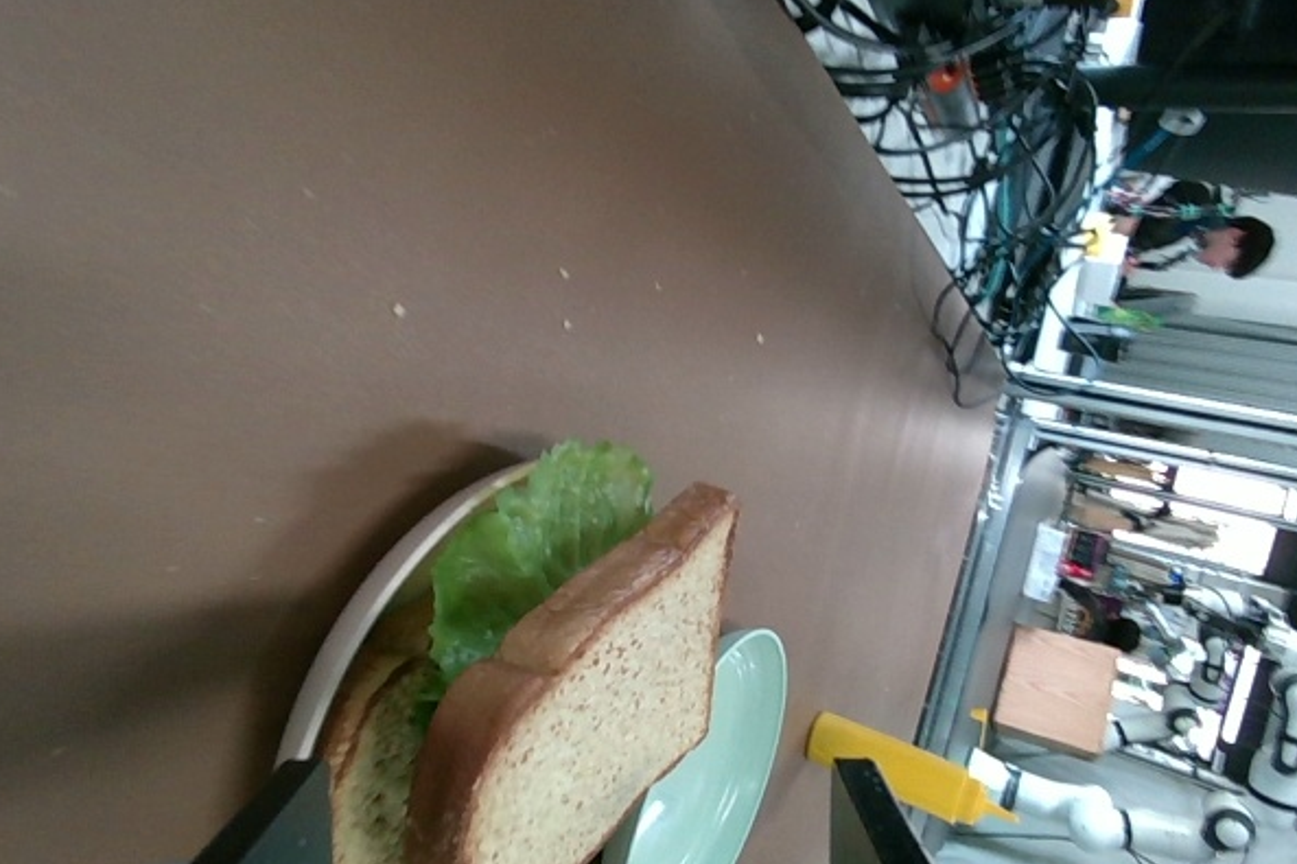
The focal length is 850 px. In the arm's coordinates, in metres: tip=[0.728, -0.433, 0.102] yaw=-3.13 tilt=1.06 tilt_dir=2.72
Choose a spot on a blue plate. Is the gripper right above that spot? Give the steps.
Blue plate: at (665, 862)
Spot straight below the gripper: (233, 606)
Offset right in the image ≈ 0.206 m
Offset up in the image ≈ -0.322 m
Image right, in the arm's axes = (cos(yaw), sin(yaw)) = (cos(-3.13), sin(-3.13)) = (-1.000, -0.012)
Image up, in the arm's axes = (-sin(yaw), cos(yaw)) = (0.012, -1.000)
Move = offset right × image right + offset up × image up = 0.206 × (-1.000, -0.012) + (-0.322) × (0.012, -1.000) = (-0.210, 0.320) m
Goal = tip + move = (0.728, -0.433) + (-0.210, 0.320) = (0.518, -0.113) m
Distance to move = √((-0.210)² + 0.320²) = 0.383 m
Lined up (within 0.02 m)? 0.383 ≥ 0.02, so no
